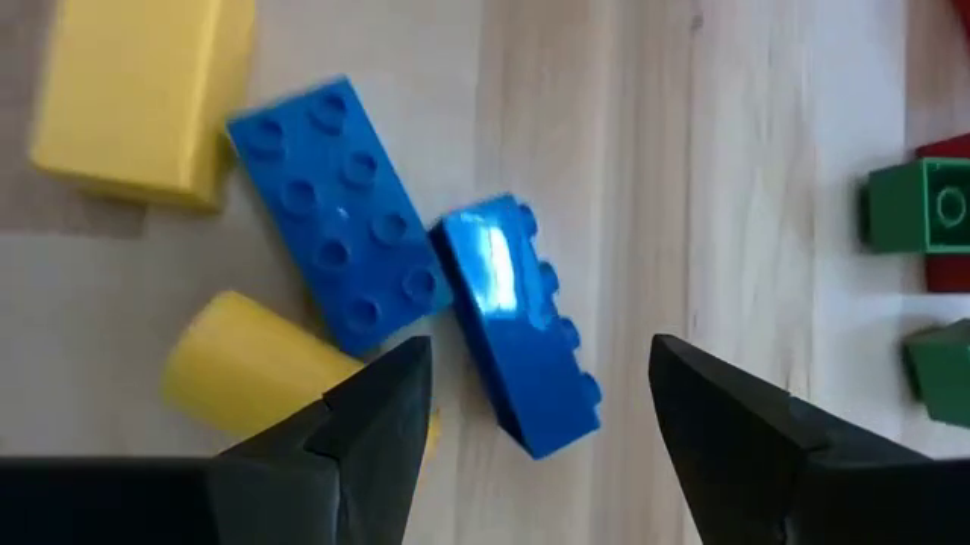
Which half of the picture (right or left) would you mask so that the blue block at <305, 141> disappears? left
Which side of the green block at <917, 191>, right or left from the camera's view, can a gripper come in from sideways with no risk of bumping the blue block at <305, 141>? right
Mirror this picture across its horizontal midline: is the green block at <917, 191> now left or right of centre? right
